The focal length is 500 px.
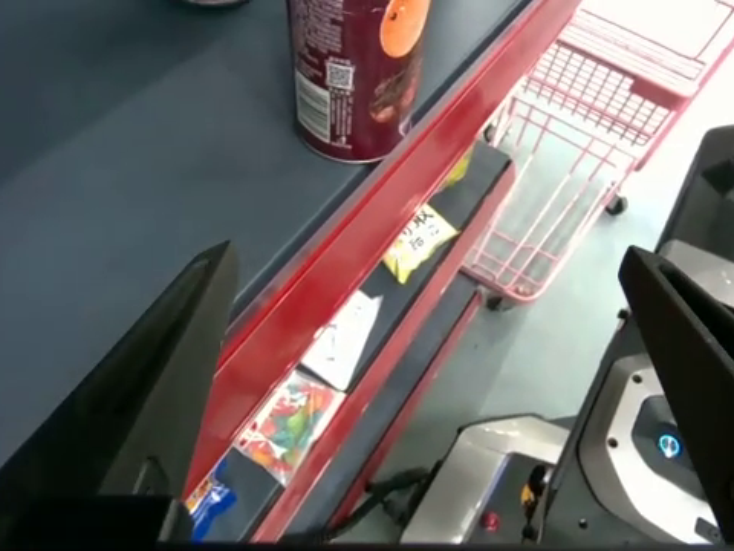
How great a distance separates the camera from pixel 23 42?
1.041ft

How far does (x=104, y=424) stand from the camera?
0.252ft

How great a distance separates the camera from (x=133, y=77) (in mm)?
306

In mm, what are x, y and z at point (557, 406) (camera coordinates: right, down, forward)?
(492, 341, 1263)

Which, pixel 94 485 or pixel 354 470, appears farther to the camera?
pixel 354 470

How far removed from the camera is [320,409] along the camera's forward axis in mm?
609

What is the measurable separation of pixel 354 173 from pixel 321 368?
1.299 feet

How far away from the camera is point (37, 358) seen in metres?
0.213

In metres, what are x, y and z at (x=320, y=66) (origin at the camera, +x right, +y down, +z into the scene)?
(-0.022, -0.098, 0.239)

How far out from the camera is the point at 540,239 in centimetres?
141.4

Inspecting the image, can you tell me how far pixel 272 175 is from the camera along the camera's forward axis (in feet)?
0.884

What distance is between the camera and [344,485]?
956mm

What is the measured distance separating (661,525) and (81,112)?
0.444 metres

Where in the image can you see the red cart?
(597,138)

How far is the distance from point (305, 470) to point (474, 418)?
0.735 m

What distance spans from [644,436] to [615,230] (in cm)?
134.4

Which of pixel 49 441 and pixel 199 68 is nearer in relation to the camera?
pixel 49 441

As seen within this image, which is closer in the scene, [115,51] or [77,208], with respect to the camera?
[77,208]
